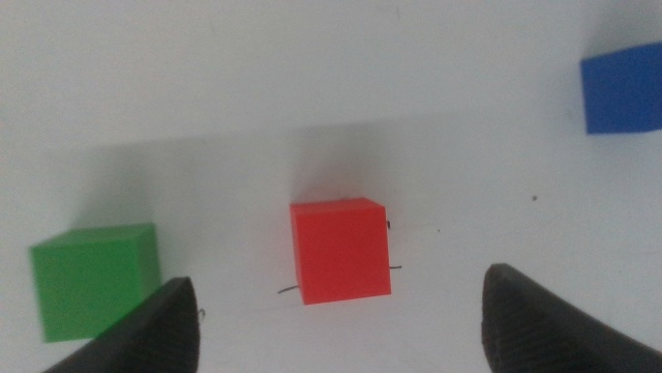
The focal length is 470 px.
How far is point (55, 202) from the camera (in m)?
0.27
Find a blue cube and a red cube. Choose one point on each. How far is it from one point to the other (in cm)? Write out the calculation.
Blue cube: at (621, 87), depth ~ 29.8 cm
Red cube: at (340, 249), depth ~ 23.9 cm
Offset across the image ~ 20.2 cm
Depth offset = 29.8 - 23.9 = 5.9 cm
Distance = sqrt(offset across the image**2 + depth offset**2) = sqrt(20.2**2 + 5.9**2) = 21.0 cm
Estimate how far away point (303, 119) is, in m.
0.29
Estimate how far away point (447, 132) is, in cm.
31.0
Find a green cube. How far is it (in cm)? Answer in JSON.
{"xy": [96, 280], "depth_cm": 23.2}
